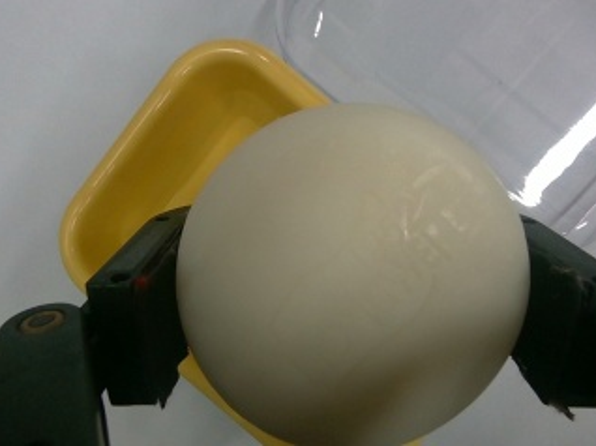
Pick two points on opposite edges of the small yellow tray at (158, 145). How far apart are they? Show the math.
True span ≈ 8.7 cm
Edge pixels: (60, 227), (279, 61)
Span in pixels = sqrt((279 - 60)^2 + (227 - 61)^2) = 275 px
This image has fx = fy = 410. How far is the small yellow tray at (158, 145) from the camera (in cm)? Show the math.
Distance from the camera = focal length * true span / span in pixels = 410 * 8.7 / 275 = 13.0 cm
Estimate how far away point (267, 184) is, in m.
0.072
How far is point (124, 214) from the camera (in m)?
0.145
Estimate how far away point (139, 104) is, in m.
0.157
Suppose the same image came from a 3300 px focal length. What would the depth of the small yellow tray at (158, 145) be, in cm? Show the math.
Distance from the camera = focal length * true span / span in pixels = 3300 * 8.7 / 275 = 104.4 cm
